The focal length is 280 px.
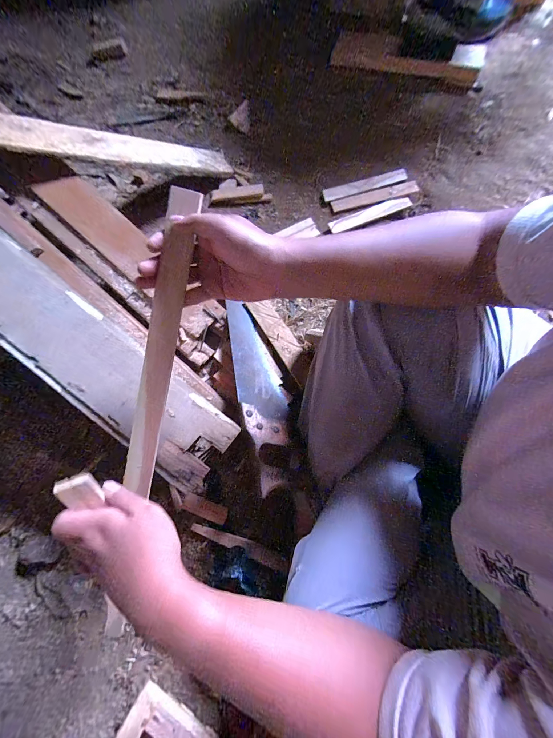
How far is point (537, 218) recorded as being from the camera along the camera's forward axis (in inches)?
10.64

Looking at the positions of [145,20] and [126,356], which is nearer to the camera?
[126,356]

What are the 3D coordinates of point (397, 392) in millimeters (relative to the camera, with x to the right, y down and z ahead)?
(189, 37, 433)

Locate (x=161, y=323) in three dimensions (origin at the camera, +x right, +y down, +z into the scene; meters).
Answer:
(-0.143, -0.057, 0.344)

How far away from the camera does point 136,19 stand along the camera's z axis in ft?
2.277

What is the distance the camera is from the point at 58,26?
2.400ft

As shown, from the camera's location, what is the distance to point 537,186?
27.34 inches

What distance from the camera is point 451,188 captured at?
2.313 feet

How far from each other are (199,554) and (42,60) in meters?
1.346

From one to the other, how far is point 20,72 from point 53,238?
660 mm

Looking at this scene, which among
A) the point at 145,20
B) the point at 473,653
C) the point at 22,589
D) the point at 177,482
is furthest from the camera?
the point at 145,20

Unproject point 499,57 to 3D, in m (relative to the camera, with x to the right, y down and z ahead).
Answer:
(0.605, -0.845, 0.752)

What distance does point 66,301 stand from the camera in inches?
18.20

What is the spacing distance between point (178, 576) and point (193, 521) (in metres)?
0.312

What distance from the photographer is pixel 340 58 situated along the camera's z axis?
2.122 feet

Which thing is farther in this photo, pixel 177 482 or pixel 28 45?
pixel 28 45

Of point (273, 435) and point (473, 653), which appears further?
point (273, 435)

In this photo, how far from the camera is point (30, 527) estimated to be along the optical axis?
0.552 metres

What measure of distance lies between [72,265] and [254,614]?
67.3 cm

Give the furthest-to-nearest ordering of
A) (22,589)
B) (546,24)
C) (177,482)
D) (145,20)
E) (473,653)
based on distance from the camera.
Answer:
(546,24) > (145,20) > (22,589) > (177,482) > (473,653)

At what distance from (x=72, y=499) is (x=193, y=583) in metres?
0.156

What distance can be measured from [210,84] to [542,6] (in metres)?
0.997

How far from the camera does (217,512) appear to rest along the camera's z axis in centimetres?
56.2
